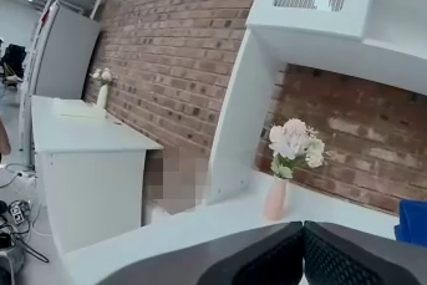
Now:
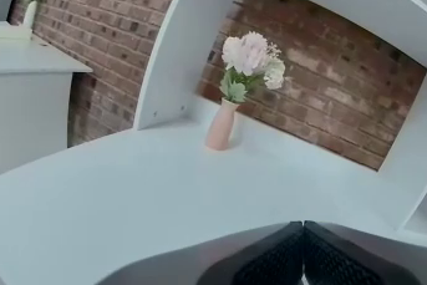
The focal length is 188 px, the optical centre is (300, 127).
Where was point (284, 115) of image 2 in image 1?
[333, 179]
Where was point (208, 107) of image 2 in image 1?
[264, 179]
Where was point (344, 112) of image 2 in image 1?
[391, 170]
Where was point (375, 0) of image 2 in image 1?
[395, 65]
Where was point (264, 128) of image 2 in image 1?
[315, 195]
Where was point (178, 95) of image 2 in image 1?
[238, 170]
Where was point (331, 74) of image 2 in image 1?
[373, 134]
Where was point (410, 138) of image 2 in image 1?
out of view
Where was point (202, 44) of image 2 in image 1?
[254, 124]
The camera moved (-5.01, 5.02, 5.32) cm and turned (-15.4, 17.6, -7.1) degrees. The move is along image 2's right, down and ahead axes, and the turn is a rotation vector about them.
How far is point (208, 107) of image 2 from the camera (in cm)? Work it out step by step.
Same point in image 1: (264, 179)
Lens distortion: too large to triangulate
Depth by eye ≈ 56.3 cm
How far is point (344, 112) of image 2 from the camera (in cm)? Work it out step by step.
Same point in image 1: (391, 170)
Lens distortion: too large to triangulate
Depth by eye ≈ 68.2 cm
